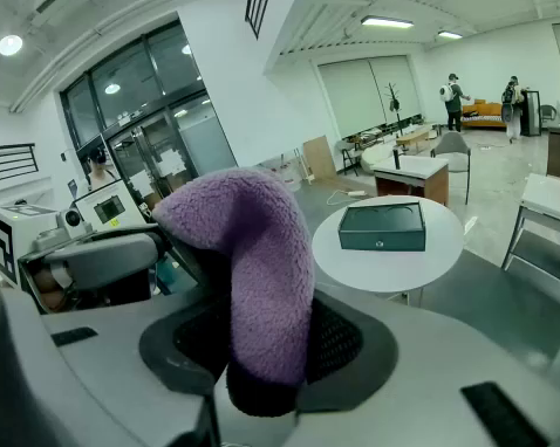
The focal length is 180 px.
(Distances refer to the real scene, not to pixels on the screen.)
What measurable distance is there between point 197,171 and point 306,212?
2.522 meters

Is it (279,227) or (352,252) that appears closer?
(279,227)

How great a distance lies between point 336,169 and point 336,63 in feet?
8.434

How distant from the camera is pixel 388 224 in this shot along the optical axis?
0.464m

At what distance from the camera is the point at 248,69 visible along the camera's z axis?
102.88 inches

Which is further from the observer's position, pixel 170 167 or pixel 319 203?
pixel 170 167

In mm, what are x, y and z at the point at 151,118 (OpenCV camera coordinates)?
(-2679, -2096, 2720)

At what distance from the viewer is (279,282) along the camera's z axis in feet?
0.246

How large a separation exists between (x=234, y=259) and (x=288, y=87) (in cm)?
399.5

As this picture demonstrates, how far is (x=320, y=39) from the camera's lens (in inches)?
88.72

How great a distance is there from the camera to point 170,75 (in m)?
2.442

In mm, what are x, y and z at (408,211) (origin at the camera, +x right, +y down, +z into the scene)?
(382, -25, 466)

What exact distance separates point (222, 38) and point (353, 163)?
3.886 m

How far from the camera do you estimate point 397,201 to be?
25.23 inches

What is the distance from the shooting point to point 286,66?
274.9 centimetres

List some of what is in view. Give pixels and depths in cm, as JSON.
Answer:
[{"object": "box", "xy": [382, 224], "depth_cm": 47.6}]

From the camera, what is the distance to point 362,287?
1.344 feet

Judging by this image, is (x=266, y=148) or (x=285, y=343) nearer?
(x=285, y=343)
